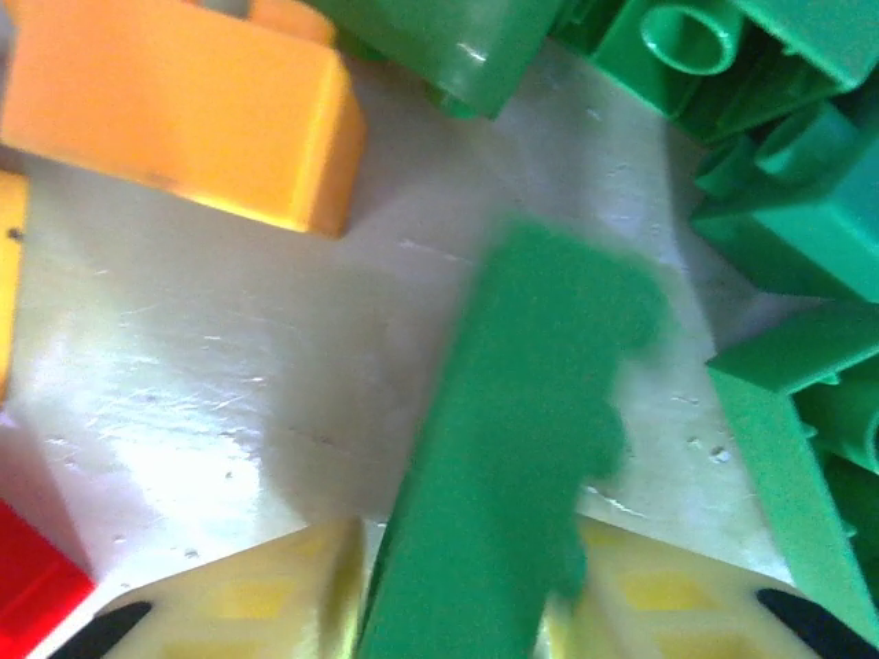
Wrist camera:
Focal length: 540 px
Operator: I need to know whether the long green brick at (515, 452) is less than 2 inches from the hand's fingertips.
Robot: Yes
